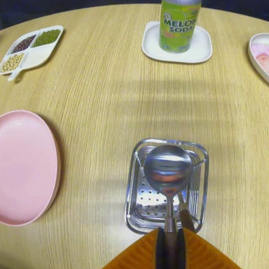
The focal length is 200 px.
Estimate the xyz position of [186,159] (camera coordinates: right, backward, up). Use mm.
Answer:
(40, -150, -22)

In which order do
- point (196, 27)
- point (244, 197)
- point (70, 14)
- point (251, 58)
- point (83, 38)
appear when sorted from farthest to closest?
1. point (70, 14)
2. point (83, 38)
3. point (196, 27)
4. point (251, 58)
5. point (244, 197)

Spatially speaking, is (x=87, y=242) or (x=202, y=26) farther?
(x=202, y=26)

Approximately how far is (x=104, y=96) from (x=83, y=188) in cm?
17.3

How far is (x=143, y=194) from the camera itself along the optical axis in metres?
0.263

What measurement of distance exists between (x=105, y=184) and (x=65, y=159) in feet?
0.266

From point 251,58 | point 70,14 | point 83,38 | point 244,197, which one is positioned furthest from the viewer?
point 70,14

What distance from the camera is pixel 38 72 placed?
37.1 centimetres

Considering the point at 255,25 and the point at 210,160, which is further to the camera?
the point at 255,25

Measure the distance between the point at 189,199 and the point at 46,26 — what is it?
59.3cm

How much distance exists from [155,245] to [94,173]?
194mm

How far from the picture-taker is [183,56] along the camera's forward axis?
13.31 inches

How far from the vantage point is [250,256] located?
8.23 inches

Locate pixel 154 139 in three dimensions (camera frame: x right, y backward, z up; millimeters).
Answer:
(29, -284, -8)

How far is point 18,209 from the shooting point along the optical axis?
27.0 cm

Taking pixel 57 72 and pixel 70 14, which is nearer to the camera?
pixel 57 72

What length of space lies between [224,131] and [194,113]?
57mm

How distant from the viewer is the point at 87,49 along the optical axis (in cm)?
37.9

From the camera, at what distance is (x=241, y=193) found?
0.819ft

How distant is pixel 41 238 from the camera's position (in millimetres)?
262

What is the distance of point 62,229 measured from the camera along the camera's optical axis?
264 millimetres

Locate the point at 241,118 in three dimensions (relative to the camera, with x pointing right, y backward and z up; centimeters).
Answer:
(17.1, -29.0, 3.3)

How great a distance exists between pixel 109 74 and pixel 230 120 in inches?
9.03
